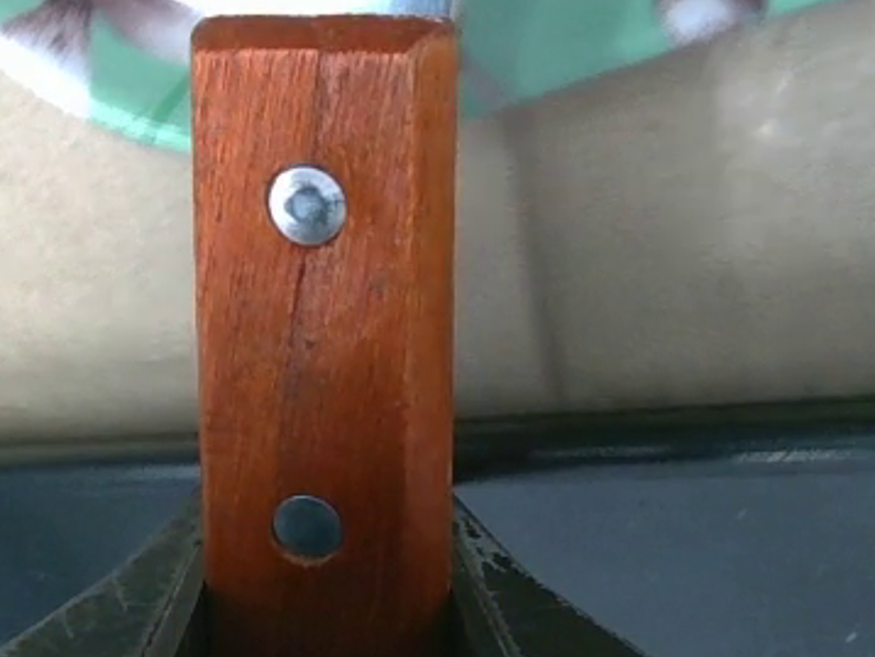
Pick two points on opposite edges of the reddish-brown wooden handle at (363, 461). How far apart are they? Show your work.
True span ≈ 2.2 cm
Edge pixels: (204, 461), (450, 461)
Apparent span = 450 − 204 = 246 px
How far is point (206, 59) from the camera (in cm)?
8.7
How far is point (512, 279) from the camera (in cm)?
15.1
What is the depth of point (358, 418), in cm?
9.3
